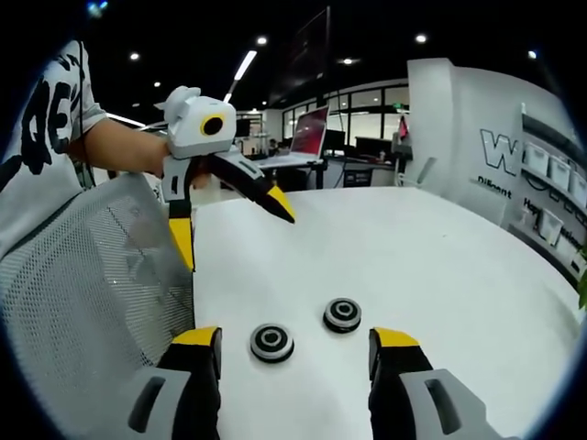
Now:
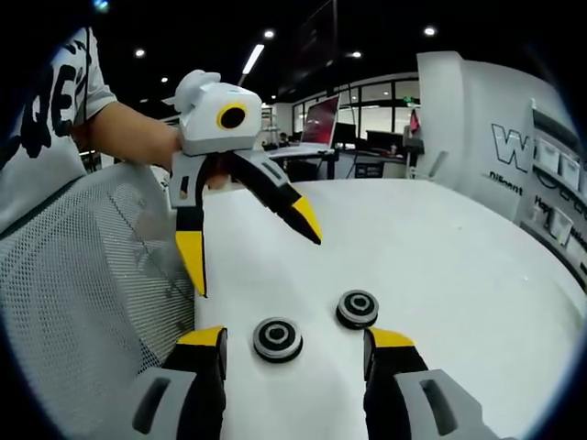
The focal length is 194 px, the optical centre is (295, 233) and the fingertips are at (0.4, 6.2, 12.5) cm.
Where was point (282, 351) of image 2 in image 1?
[276, 353]
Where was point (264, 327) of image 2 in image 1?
[260, 332]
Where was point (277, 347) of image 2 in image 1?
[271, 349]
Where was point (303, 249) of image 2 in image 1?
[292, 255]
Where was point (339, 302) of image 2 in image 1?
[326, 308]
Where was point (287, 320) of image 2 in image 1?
[280, 325]
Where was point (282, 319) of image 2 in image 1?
[276, 325]
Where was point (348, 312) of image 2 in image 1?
[334, 317]
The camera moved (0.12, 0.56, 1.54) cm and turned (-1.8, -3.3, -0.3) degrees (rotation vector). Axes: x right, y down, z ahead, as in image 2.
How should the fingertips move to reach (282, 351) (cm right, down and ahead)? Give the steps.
Same point in image 1: (276, 353)
Lens distortion: too large to triangulate
Depth ≈ 13.5 cm
Right of the camera ≈ -1.1 cm
Down from the camera ≈ 9.5 cm
Offset = (right, down, depth) - fingertips = (-1.1, 9.5, 13.5) - (0.4, 6.2, 12.5) = (-1.5, 3.3, 1.0) cm
If I closed now, would that point be between the fingertips? no
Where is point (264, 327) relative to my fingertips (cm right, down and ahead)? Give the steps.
Same point in image 1: (260, 332)
Lens distortion: small
With the camera's turn undone = (260, 332) rotated by (1.8, 3.3, 0.3) degrees = (271, 323)
Disparity in x = 271 - 264 = 7 px, too small to triangulate
Depth ≈ 15.6 cm
Right of the camera ≈ -2.7 cm
Down from the camera ≈ 8.3 cm
Offset = (right, down, depth) - fingertips = (-2.7, 8.3, 15.6) - (0.4, 6.2, 12.5) = (-3.1, 2.1, 3.1) cm
If I closed now, would that point be between the fingertips? no
